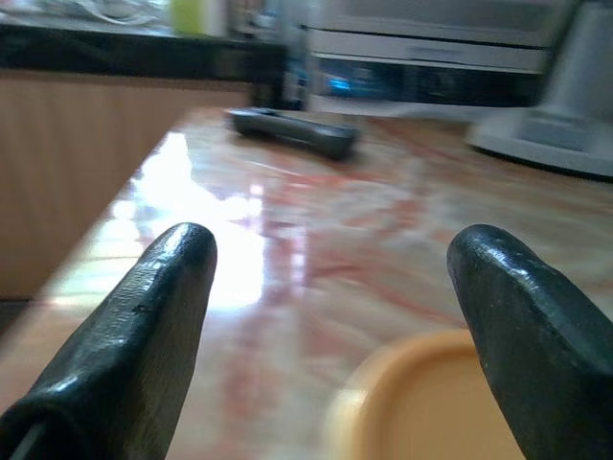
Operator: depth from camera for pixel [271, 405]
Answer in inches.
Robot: 7.9 inches
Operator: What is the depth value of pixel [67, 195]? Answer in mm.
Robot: 960 millimetres
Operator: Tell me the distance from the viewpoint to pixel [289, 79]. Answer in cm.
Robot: 89.6 centimetres
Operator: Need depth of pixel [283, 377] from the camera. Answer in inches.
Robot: 8.6 inches
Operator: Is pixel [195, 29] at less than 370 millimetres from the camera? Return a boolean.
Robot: false
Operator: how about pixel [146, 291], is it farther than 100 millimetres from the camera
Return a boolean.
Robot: false
